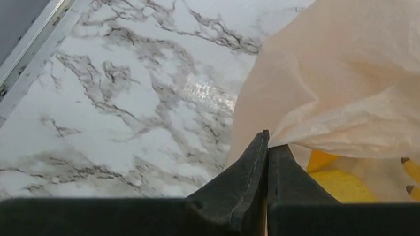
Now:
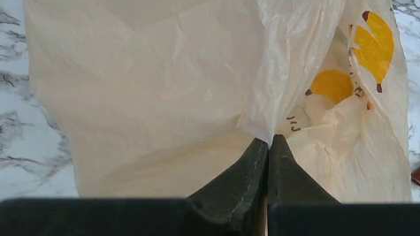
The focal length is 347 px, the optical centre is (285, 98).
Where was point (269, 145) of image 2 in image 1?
on the gripper
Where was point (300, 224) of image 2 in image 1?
on the gripper
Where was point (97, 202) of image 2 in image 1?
on the gripper
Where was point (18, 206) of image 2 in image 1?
on the gripper
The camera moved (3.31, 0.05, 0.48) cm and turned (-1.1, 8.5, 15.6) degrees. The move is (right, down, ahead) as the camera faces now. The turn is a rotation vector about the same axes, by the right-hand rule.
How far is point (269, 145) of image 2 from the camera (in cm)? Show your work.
Match in image 1: it moves with the camera, so can't triangulate
Depth ≈ 13.0 cm
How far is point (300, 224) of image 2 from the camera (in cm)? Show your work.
Match in image 1: it moves with the camera, so can't triangulate
Depth ≈ 3.1 cm
